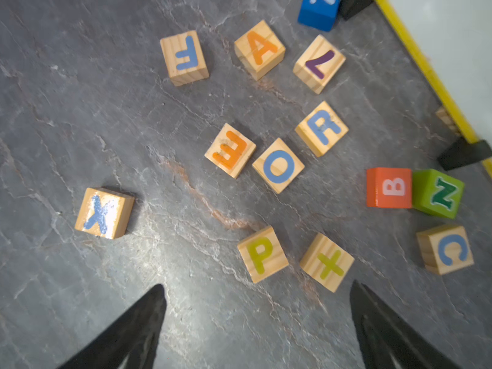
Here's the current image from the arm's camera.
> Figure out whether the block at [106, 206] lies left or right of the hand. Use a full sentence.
Relative to the gripper, the block at [106, 206] is on the left.
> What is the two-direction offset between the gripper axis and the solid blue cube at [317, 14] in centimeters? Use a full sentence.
The planar move that aligns the end effector with the solid blue cube at [317, 14] is 4.9 cm right and 12.5 cm up.
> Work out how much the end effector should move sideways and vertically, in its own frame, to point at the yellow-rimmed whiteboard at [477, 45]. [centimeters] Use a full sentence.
In the gripper's frame, pointing the fingers straight at the yellow-rimmed whiteboard at [477, 45] calls for a shift of 15.0 cm right and 10.2 cm up.
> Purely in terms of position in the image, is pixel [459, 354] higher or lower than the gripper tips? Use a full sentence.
Pixel [459, 354] is lower in the image.
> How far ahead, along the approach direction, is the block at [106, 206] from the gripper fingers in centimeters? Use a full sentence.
To be level with the block at [106, 206], the gripper must still advance 6.4 cm.
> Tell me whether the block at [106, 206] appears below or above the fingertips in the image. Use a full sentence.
The block at [106, 206] appears above the fingertips in the image.
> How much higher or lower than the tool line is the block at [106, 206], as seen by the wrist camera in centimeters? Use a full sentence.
The up/down offset of the block at [106, 206] from the tool axis, in the end effector's frame, is 0.4 cm up.
